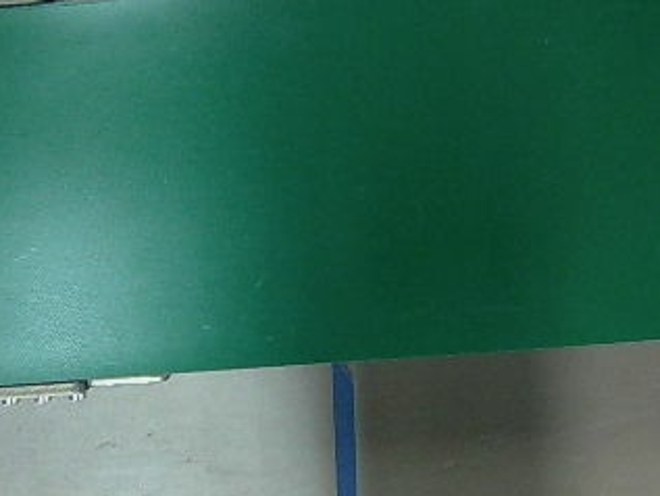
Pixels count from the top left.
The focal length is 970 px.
Depth of the spot at x=584, y=271 from the viewer (cm)? Answer in JSON.

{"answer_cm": 39.6}

Depth of the spot at x=134, y=365 from the viewer (cm)? Answer in JSON.

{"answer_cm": 39.4}

Depth of the spot at x=188, y=171 from the viewer (cm)? Answer in JSON.

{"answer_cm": 39.0}

Depth of the spot at x=332, y=372 from the viewer (cm)? Answer in JSON.

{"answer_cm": 46.7}

Depth of the spot at x=315, y=459 from the viewer (cm)? Answer in JSON.

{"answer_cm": 46.9}

Depth of the spot at x=644, y=407 from the viewer (cm)? Answer in JSON.

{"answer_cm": 47.1}

